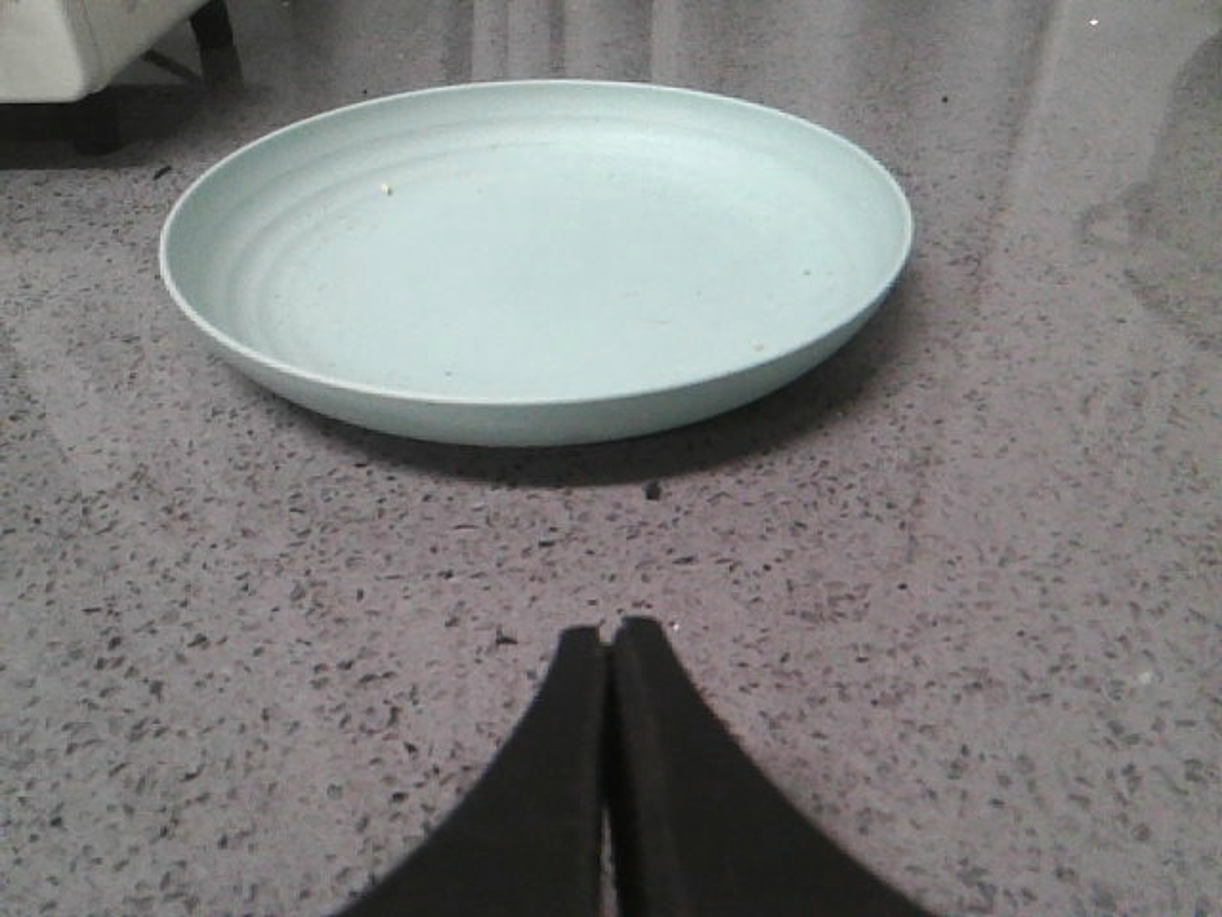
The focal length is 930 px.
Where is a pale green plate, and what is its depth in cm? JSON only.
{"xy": [535, 258], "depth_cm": 28.2}
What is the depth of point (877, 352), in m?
0.247
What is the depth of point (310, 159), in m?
0.305
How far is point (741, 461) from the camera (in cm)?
21.1
